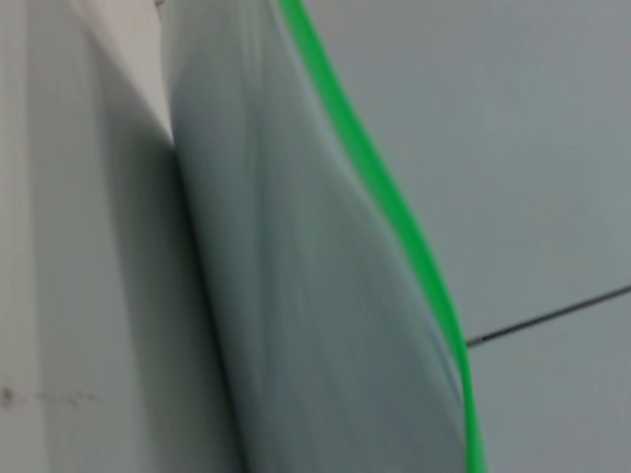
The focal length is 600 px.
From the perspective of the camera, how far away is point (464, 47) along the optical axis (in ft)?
1.488

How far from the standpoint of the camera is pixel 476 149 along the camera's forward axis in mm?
432

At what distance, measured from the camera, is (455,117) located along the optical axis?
0.437 metres

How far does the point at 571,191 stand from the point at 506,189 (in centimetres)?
4.7

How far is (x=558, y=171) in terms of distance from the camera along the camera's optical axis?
1.414ft

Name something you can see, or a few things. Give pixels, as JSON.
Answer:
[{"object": "bag", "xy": [315, 315]}]

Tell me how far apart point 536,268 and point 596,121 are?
0.124 m

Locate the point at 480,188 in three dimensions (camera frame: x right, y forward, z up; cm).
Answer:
(11.2, 42.3, 3.5)

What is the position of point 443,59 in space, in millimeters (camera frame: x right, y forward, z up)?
(91, 450, 134)

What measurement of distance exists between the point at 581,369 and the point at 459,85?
0.216 metres

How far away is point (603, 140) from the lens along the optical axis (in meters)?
0.439

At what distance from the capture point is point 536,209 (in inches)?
16.61

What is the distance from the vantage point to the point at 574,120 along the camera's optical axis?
0.442 meters

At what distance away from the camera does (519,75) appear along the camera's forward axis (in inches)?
17.71
